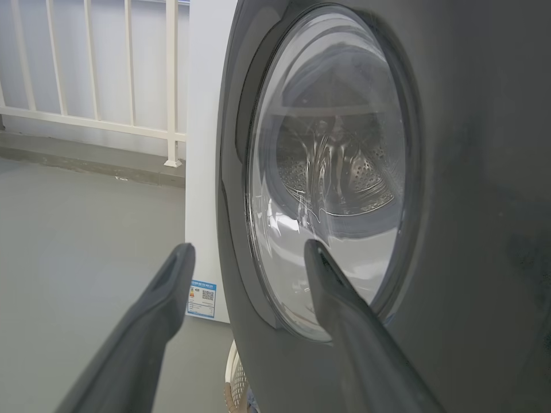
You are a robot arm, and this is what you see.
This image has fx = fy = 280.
(1) Which has the lower depth value, point x=200, y=162 or point x=145, y=188?
Solution: Point x=200, y=162 is nearer the lens.
(2) depth of point x=89, y=215
Measure in cm.
Solution: The depth is 95.2 cm.
(3) Which is closer to the camera if you compare point x=64, y=58 and point x=31, y=252?
Solution: Point x=31, y=252, it seems.
(4) Give the depth of point x=70, y=122 relative to the camera. Measure in cm.
Solution: 122.0 cm, roughly.
(5) Judge whether point x=157, y=116 lies more than 240 cm away from the camera. (Y/N)
Solution: N
